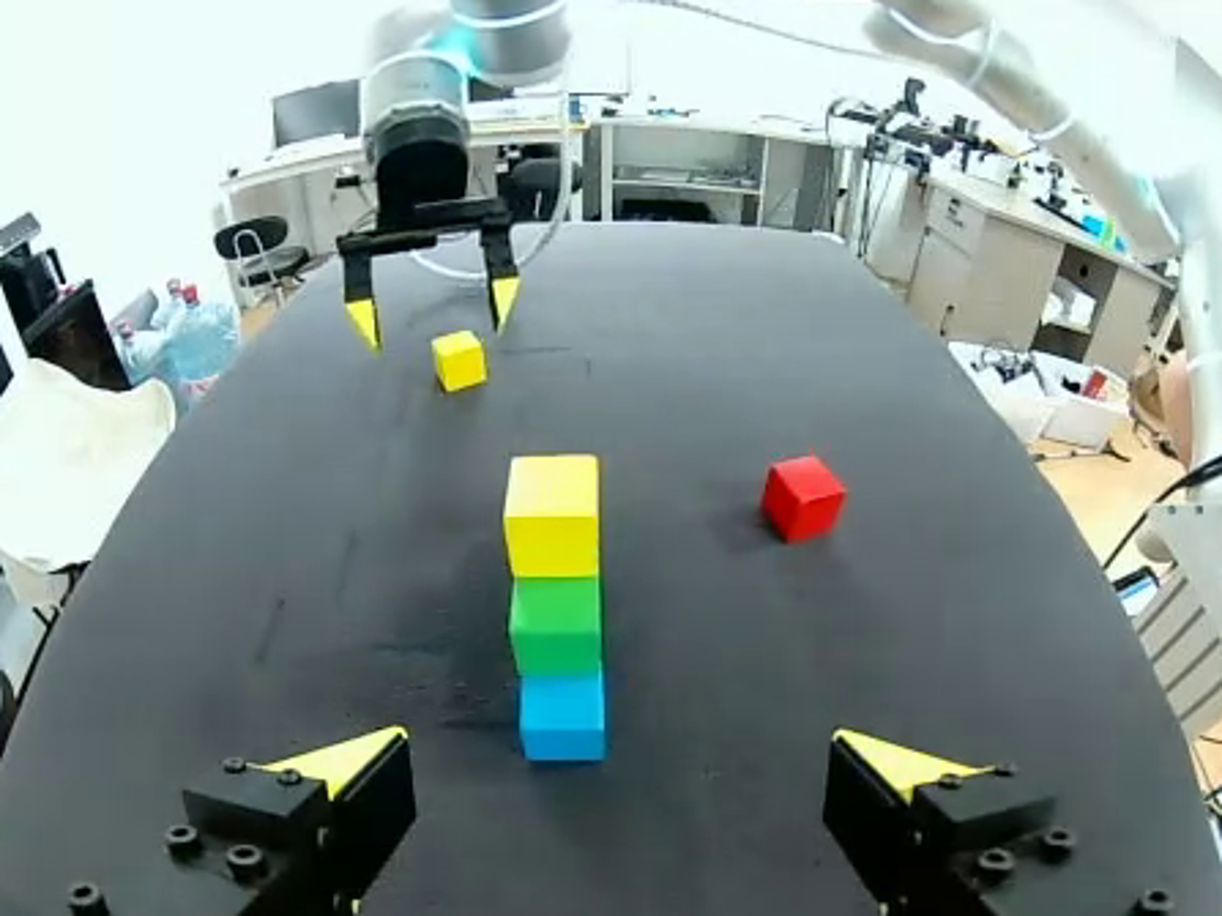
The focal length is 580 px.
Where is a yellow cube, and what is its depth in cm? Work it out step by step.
Location: (550, 490)
Edge pixels: (550, 458), (550, 575)
Apparent span = 575 - 458 = 117 px
Physical span ≈ 4.2 cm
Distance from the camera = focal length * physical span / apparent span = 580 * 4.2 / 117 = 20.8 cm
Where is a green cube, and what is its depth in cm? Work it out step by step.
Location: (556, 613)
Edge pixels: (554, 581), (554, 674)
Apparent span = 674 - 581 = 93 px
Physical span ≈ 3.4 cm
Distance from the camera = focal length * physical span / apparent span = 580 * 3.4 / 93 = 21.2 cm
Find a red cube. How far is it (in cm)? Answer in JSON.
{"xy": [799, 501], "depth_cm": 27.9}
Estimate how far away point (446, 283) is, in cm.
54.2
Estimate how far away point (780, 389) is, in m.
0.404
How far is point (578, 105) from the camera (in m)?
2.111
